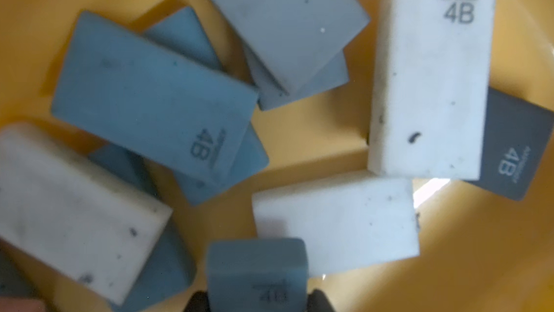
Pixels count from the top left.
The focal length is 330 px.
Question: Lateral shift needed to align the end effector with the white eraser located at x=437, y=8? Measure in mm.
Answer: It's 41 mm to the right.

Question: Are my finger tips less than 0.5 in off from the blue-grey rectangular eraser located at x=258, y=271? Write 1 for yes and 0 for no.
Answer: 0

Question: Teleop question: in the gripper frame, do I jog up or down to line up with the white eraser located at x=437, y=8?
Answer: It's up.

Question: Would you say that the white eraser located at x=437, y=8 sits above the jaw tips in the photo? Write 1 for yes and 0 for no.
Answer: 1.

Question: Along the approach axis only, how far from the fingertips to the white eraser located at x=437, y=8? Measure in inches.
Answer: Around 0.7 in to go.

